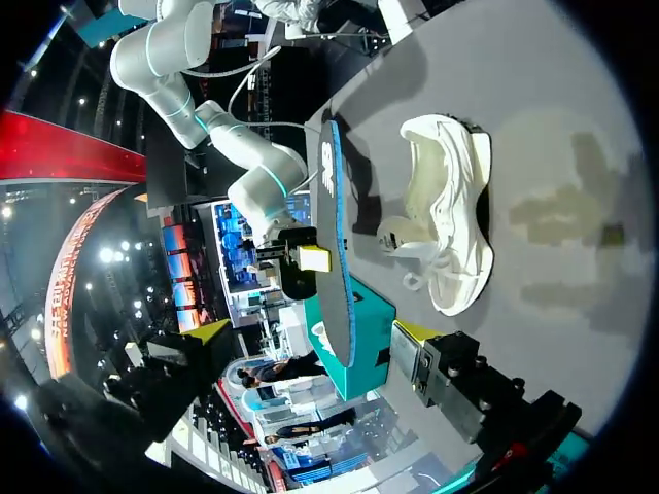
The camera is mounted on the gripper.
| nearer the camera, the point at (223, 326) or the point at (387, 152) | the point at (223, 326) |
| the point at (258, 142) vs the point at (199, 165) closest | the point at (258, 142) |
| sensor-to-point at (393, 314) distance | 50 cm |
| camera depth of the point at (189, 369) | 6 cm |
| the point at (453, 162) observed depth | 20 cm |
